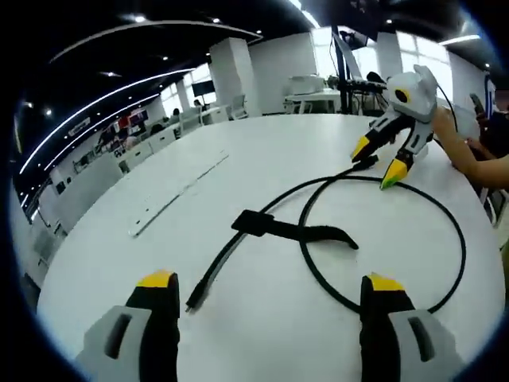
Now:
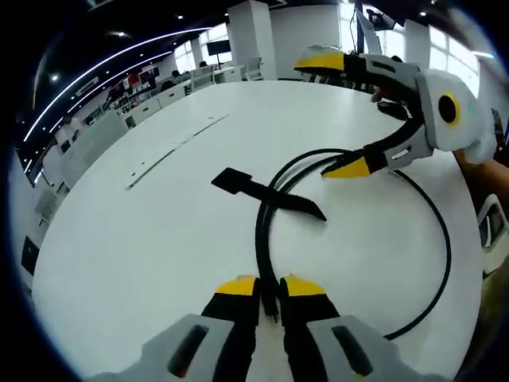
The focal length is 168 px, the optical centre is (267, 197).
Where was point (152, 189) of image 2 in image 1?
[163, 236]
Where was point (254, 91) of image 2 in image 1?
[247, 130]
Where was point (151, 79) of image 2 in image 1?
[140, 122]
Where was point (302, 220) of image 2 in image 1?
[333, 250]
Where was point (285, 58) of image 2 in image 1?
[266, 93]
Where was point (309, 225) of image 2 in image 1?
[341, 256]
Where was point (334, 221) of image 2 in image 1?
[363, 247]
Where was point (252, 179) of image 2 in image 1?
[275, 219]
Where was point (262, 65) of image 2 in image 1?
[246, 103]
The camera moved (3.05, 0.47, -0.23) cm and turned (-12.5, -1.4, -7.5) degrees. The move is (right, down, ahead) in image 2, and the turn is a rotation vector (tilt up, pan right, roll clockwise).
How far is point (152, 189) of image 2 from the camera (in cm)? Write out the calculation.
In image 1: (163, 236)
Lens distortion: too large to triangulate
Estimated depth ≈ 22.6 cm
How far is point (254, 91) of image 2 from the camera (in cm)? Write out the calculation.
In image 1: (247, 130)
Lens distortion: too large to triangulate
Estimated depth ≈ 53.8 cm
